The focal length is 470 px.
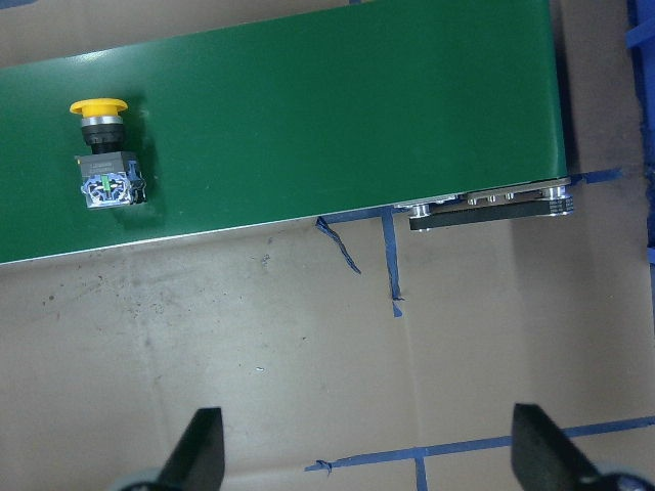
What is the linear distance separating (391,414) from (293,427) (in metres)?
0.097

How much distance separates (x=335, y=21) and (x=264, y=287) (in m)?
0.239

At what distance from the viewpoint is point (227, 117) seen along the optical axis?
1.190 feet

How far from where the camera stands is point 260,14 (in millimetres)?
421

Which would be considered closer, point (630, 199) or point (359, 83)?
point (359, 83)

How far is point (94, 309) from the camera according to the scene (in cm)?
45.8

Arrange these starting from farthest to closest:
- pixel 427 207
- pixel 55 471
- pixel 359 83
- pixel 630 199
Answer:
pixel 55 471 > pixel 630 199 > pixel 427 207 > pixel 359 83

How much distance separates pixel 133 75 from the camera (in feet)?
1.188

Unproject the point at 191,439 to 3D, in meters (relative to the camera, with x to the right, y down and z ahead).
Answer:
(-0.037, 0.052, 0.124)

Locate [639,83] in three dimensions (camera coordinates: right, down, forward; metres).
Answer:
(0.269, -0.140, 0.414)

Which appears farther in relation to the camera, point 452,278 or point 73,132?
point 452,278

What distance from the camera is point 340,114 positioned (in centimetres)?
35.8

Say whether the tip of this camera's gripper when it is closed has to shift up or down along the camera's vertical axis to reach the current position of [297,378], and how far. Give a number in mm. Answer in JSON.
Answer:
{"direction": "down", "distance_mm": 73}

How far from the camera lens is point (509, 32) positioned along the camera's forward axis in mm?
346

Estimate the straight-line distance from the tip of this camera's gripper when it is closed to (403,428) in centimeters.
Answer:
33.0

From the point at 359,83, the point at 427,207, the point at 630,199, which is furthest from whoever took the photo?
the point at 630,199

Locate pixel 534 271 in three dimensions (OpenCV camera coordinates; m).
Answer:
(0.187, 0.027, 0.439)

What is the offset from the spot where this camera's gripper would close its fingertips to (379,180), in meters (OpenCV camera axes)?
(0.024, -0.107, 0.201)

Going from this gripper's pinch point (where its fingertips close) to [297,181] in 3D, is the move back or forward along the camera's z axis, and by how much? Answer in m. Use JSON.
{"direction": "forward", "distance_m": 0.205}

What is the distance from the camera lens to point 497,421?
0.457 meters

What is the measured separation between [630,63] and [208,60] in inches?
14.26

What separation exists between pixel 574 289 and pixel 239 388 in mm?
332

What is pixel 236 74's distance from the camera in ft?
1.177

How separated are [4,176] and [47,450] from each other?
28.5 centimetres

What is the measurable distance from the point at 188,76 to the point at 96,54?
0.240 feet

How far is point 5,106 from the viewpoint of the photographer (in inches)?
14.52

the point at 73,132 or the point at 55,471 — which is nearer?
the point at 73,132
